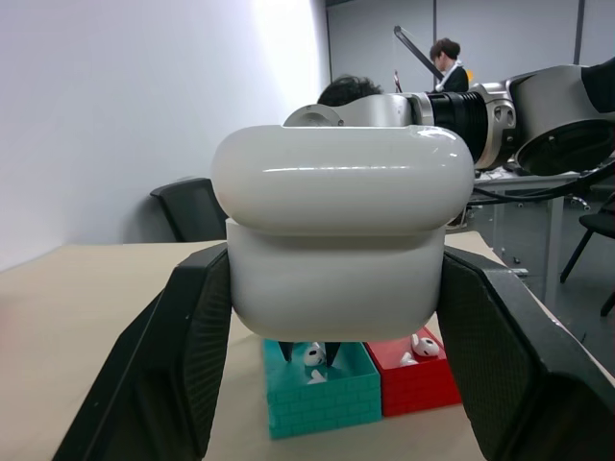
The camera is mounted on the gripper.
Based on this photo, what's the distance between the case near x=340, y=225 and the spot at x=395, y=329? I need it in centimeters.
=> 2.9 centimeters
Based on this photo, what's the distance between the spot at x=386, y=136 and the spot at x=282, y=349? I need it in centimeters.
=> 29.1 centimeters
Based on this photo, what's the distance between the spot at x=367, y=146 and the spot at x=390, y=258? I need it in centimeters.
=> 2.5 centimeters
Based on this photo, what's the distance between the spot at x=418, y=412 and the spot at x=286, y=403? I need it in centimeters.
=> 9.9 centimeters
